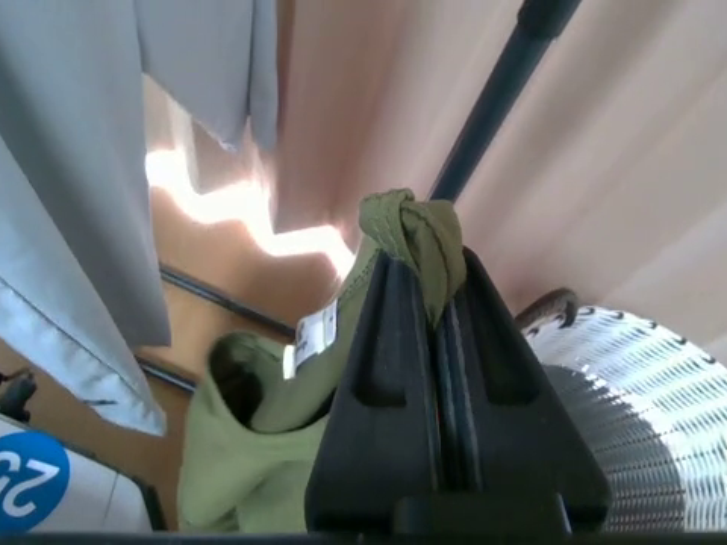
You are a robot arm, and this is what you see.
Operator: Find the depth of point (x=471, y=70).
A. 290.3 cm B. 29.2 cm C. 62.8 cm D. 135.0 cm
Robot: C. 62.8 cm
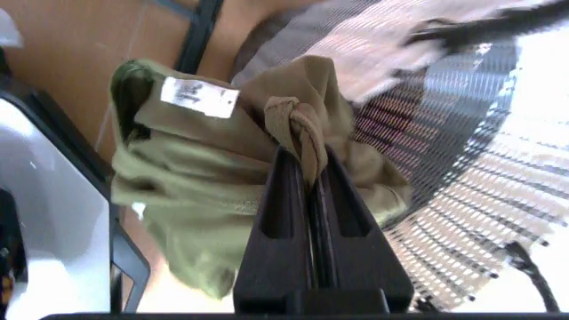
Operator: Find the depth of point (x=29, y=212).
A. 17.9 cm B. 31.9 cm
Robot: B. 31.9 cm
